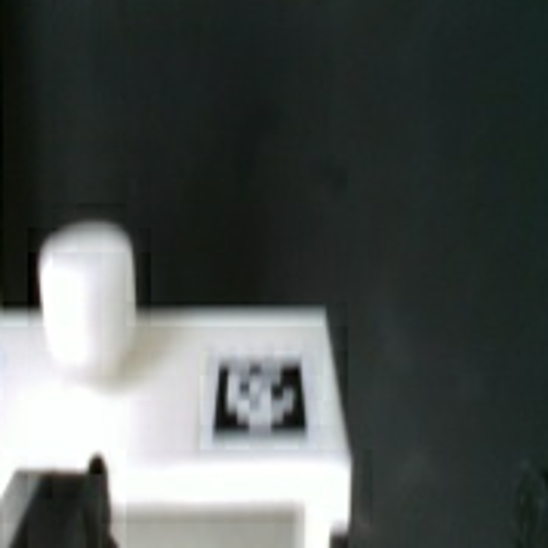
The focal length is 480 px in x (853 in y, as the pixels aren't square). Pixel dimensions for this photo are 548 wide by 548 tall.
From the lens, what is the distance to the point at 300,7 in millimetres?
165

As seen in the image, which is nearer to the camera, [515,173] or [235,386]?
[235,386]

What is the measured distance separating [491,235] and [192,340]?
0.394ft

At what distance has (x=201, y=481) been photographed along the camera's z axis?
9.4 centimetres

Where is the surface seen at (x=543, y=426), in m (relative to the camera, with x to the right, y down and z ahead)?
(0.109, 0.035, 0.197)

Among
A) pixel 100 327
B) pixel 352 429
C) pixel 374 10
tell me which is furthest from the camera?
pixel 352 429

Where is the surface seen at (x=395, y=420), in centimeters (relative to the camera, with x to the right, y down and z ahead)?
(4.9, 3.3, 19.6)

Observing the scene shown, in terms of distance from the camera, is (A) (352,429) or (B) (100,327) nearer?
(B) (100,327)

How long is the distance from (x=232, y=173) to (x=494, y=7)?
3.81 inches

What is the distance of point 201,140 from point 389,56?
0.068 metres

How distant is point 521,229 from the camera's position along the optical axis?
182 mm

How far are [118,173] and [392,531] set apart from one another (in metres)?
0.136

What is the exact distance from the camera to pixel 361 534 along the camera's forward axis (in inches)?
8.08

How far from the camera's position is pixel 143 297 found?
0.183 meters

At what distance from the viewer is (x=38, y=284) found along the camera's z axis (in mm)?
182

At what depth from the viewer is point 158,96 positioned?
0.170 meters

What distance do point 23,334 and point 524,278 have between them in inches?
6.70

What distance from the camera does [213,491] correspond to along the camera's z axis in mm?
94

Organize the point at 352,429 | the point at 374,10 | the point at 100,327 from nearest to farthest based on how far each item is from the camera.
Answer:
the point at 100,327, the point at 374,10, the point at 352,429

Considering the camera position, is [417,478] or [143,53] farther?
[417,478]

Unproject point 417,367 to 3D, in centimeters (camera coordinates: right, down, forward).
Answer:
(5.6, 2.1, 19.2)

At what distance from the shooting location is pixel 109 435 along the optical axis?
0.099m

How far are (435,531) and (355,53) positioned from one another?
4.61 inches
